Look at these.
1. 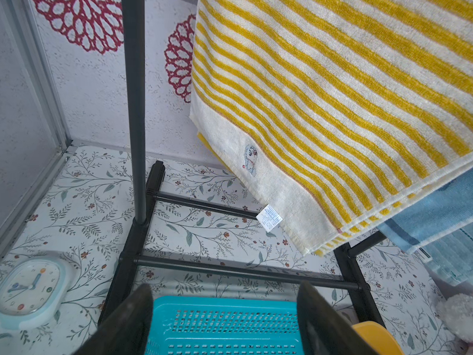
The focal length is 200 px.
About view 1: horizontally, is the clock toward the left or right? Left
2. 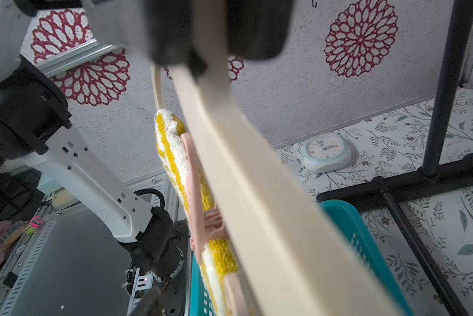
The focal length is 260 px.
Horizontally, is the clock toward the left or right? Right
